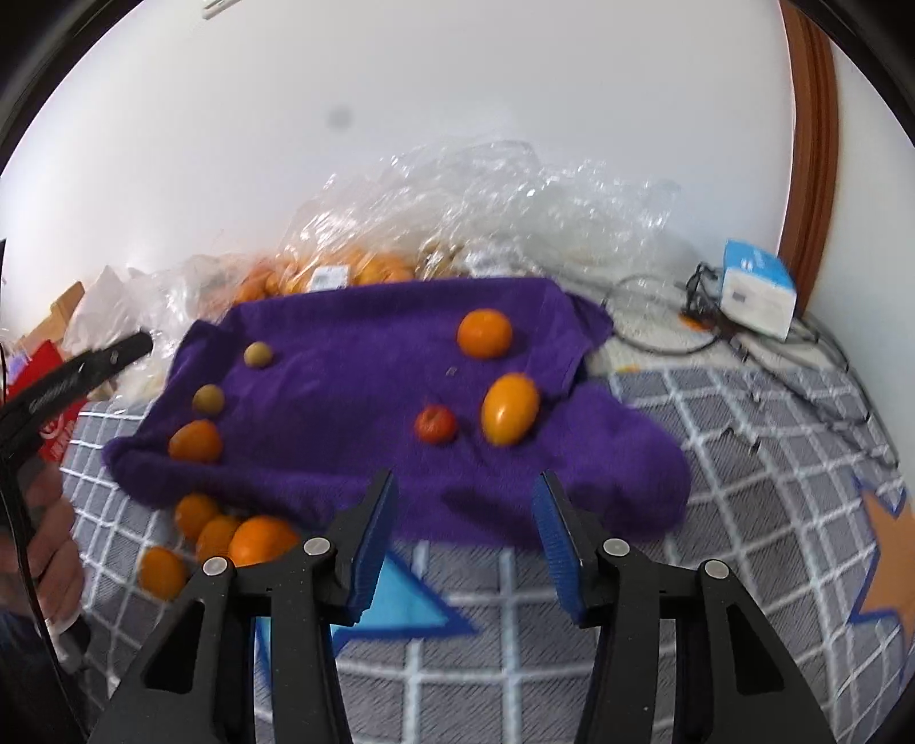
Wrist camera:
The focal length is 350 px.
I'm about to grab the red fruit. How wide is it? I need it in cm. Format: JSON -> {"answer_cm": 2.4}
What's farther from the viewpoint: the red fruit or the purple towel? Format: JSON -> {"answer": "purple towel"}
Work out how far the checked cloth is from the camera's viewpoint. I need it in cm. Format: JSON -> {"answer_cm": 16.6}
